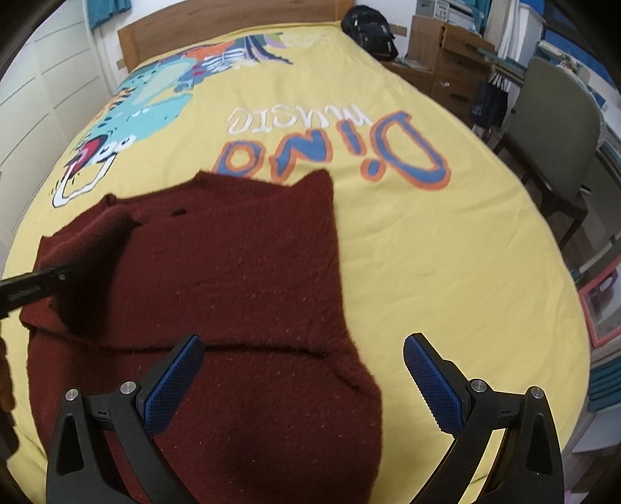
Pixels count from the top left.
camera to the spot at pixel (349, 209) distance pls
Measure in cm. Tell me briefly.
From the lens, the spot at pixel (349, 209) is about 26.5 centimeters away.
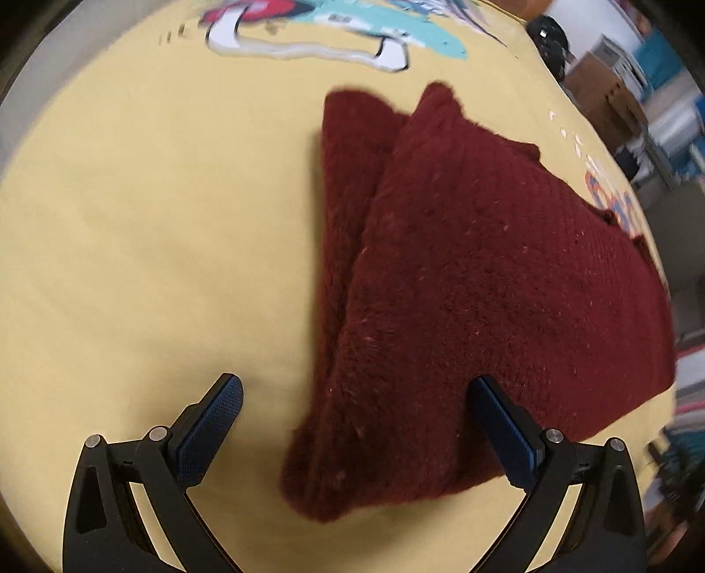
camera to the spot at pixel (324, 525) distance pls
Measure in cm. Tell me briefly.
From the lens, the spot at pixel (324, 525) is about 10.0 centimeters away.
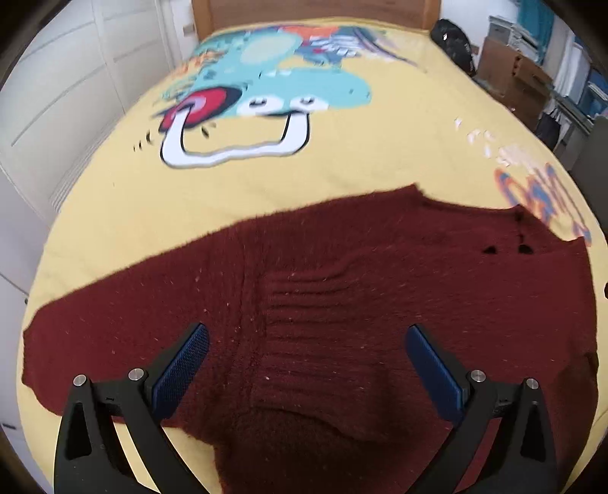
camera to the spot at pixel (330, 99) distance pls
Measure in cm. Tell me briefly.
From the lens, the spot at pixel (330, 99) is about 38.0 centimeters away.
